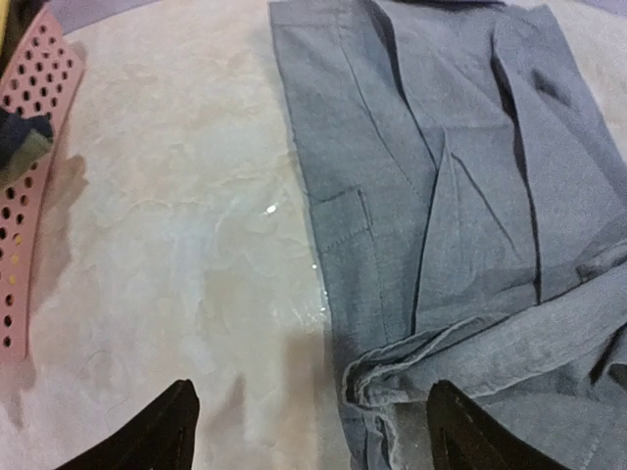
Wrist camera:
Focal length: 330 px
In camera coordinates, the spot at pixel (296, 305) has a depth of 7.1 inches.
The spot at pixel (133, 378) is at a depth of 6.7 inches.
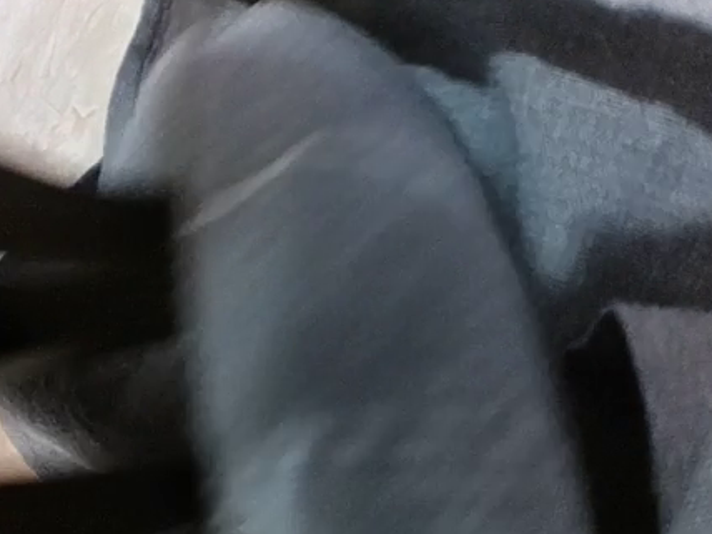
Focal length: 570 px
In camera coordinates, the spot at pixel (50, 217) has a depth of 2.3 inches.
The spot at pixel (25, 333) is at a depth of 3.3 inches.
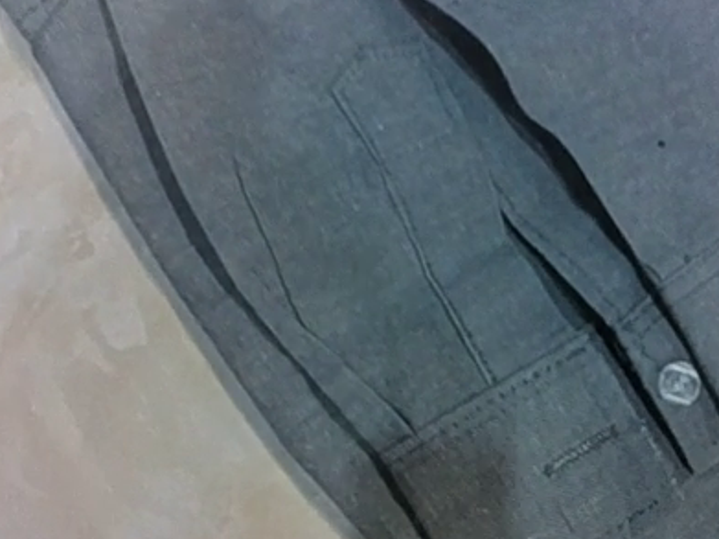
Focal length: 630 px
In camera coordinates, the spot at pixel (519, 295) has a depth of 6.0 inches.
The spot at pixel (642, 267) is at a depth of 5.9 inches.
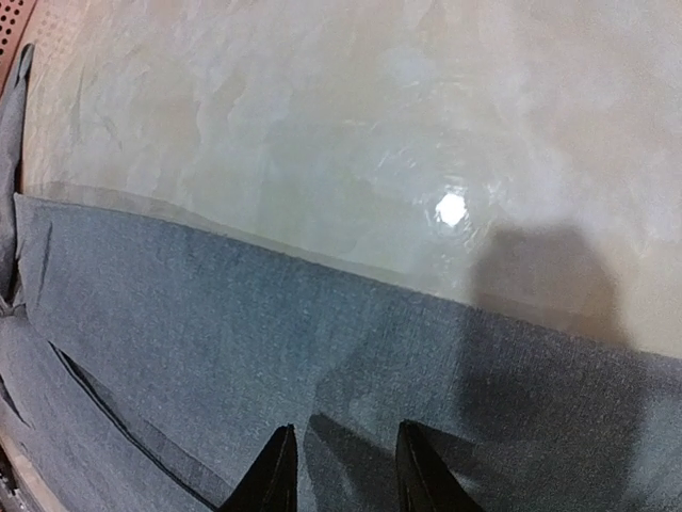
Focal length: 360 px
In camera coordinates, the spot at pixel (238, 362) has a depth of 4.5 inches.
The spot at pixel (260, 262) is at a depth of 4.4 inches.
